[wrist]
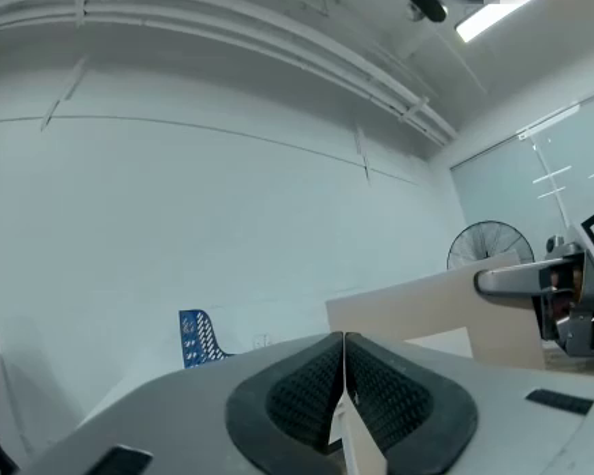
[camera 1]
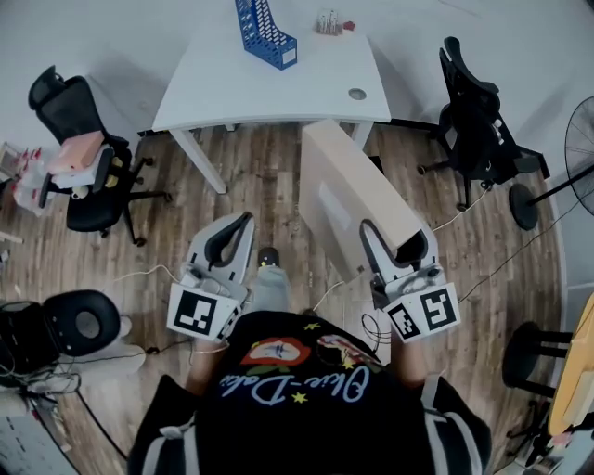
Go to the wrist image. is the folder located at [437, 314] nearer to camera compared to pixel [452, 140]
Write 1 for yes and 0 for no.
1
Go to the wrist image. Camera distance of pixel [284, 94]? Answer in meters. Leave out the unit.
1.60
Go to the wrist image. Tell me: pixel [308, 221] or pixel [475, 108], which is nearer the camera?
pixel [308, 221]
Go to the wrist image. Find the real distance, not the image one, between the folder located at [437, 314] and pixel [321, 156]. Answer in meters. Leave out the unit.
1.55
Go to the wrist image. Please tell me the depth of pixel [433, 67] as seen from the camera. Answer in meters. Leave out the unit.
1.91
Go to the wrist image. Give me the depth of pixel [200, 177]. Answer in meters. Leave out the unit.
1.13
